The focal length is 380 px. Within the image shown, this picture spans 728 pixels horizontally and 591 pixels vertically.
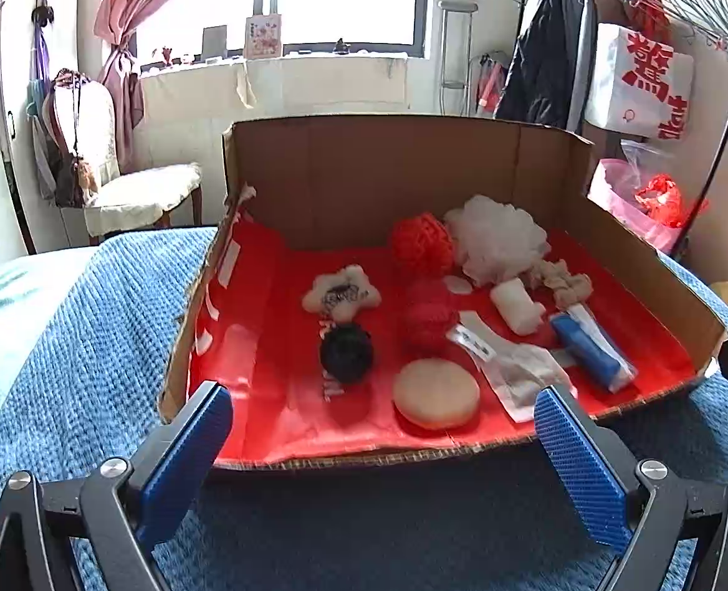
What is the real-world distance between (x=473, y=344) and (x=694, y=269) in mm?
1124

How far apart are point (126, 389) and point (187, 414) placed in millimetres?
187

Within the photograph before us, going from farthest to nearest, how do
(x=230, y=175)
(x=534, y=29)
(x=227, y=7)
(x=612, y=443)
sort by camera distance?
(x=227, y=7), (x=534, y=29), (x=230, y=175), (x=612, y=443)

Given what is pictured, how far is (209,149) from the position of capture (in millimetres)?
1724

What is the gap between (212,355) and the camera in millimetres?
223

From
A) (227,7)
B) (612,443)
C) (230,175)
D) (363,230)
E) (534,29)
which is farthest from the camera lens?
(227,7)

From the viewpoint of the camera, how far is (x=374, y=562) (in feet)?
0.499

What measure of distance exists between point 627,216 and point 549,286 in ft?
2.081

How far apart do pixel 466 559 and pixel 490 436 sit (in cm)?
7.6

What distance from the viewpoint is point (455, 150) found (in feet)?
1.117

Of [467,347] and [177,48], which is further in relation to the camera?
[177,48]

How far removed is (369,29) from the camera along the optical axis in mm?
1557

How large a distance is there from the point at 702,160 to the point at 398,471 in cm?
124.4

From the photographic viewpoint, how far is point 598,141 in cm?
95.1

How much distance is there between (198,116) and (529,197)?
1777mm

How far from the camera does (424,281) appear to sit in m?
0.289

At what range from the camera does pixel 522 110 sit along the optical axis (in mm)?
1032

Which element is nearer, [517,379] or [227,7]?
[517,379]

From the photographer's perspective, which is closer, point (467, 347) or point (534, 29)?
point (467, 347)

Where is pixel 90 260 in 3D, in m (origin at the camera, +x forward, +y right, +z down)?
(0.373, -0.326, -0.037)

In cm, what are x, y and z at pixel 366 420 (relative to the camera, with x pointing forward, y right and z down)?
(22.1, 0.1, 7.4)

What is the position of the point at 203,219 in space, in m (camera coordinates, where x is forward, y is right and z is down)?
(1.911, -0.863, -0.399)

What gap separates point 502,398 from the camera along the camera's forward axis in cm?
23.1
